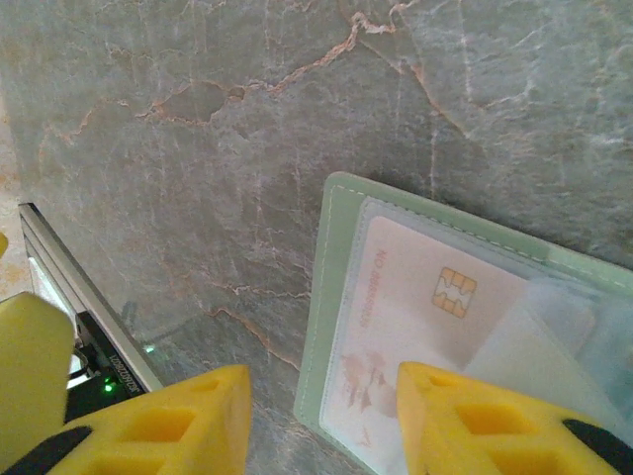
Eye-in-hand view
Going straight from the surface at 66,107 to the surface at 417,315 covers 0.301 m.
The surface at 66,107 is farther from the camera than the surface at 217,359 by 0.072 m.
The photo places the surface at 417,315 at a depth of 0.104 m.
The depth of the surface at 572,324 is 0.080 m.
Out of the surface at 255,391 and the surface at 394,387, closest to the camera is the surface at 394,387.
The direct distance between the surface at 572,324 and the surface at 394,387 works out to 0.055 m.
